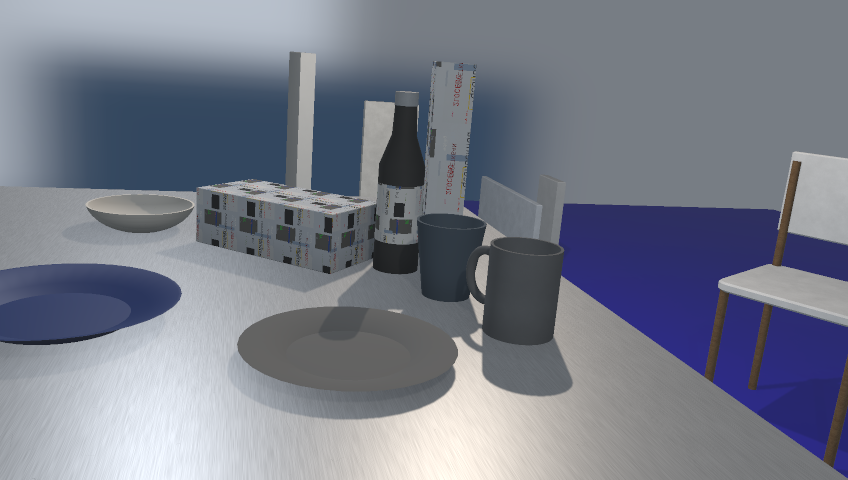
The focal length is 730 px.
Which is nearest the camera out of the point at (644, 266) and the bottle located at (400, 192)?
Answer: The bottle located at (400, 192)
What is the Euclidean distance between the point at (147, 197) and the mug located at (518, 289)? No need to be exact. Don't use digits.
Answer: Sixty-eight centimetres
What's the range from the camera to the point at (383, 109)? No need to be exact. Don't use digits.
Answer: Three hundred ninety-eight centimetres
